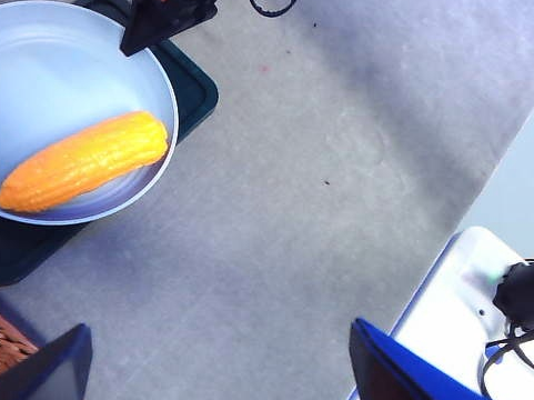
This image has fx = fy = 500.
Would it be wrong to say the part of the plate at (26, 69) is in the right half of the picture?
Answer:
Yes
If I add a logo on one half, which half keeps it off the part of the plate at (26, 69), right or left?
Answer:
Right
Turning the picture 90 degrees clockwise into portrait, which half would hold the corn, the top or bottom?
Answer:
Top
